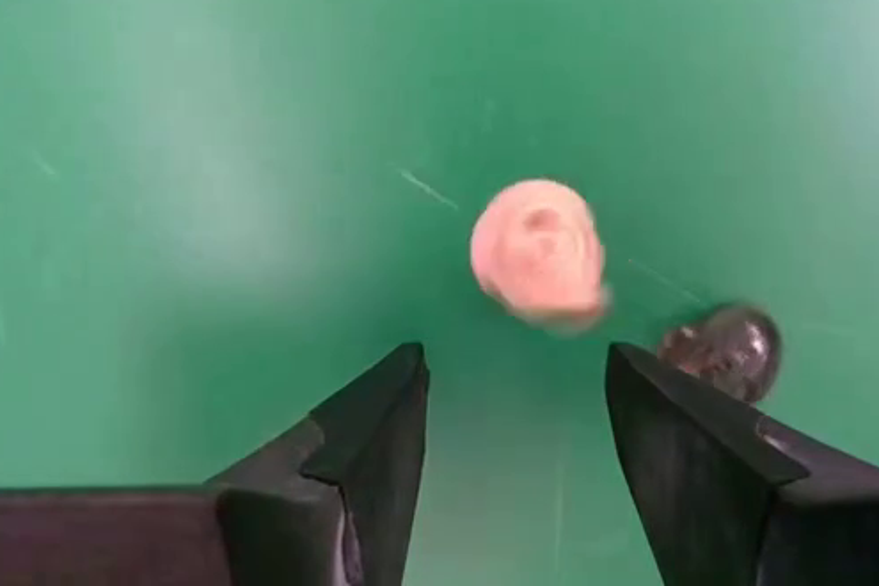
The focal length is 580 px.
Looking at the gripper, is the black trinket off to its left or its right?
Right
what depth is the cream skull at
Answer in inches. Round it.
5 inches
